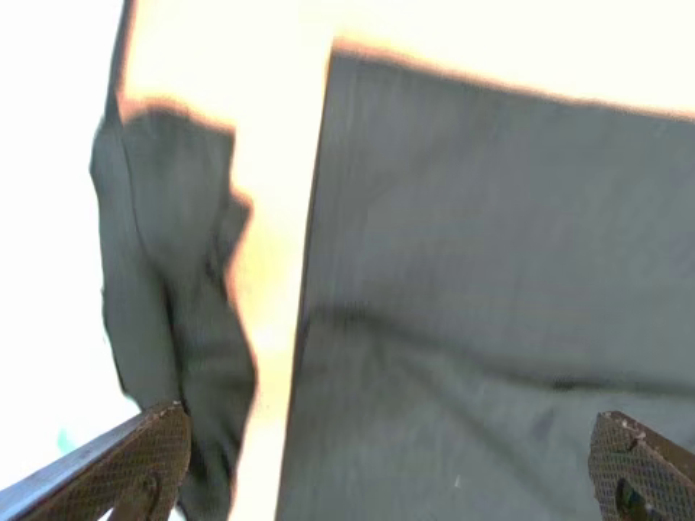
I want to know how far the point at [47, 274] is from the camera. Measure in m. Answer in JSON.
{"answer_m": 0.258}
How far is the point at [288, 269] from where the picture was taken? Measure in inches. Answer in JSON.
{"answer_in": 11.3}
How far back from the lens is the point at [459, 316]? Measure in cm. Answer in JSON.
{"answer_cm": 28.4}
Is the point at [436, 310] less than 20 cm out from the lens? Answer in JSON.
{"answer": false}
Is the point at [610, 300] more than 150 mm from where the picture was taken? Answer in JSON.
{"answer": true}
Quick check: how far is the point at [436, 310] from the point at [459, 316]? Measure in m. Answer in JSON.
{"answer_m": 0.015}
